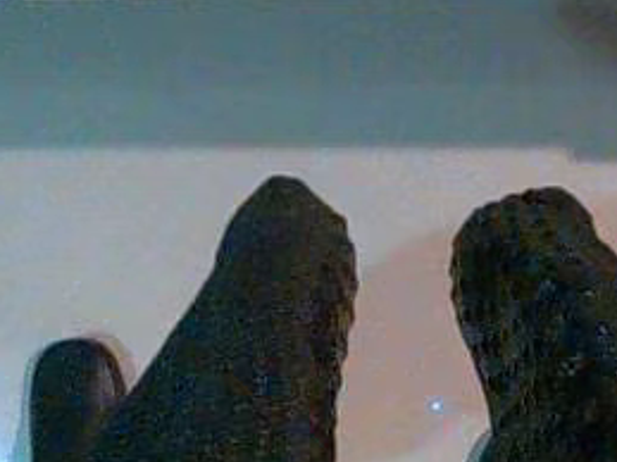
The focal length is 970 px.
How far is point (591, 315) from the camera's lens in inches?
2.89

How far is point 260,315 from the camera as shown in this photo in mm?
74

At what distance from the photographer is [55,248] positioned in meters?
0.685

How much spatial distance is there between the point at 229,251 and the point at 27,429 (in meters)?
0.649

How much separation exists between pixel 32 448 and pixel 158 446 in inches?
24.41

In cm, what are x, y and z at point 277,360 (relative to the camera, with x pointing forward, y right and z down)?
(7.0, -0.2, 0.9)

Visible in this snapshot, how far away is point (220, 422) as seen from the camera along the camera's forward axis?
6.6 cm

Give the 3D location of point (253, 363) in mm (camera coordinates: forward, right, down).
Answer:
(70, -4, 9)

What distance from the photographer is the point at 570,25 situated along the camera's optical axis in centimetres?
62.3

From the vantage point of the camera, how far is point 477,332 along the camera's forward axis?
100mm

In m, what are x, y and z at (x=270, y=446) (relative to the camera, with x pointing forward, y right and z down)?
(0.065, -0.003, 0.014)

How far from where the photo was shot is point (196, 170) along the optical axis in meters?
0.667

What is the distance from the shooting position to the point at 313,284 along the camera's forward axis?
0.077 metres

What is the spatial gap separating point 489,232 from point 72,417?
0.584 metres

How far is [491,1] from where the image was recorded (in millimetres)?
631
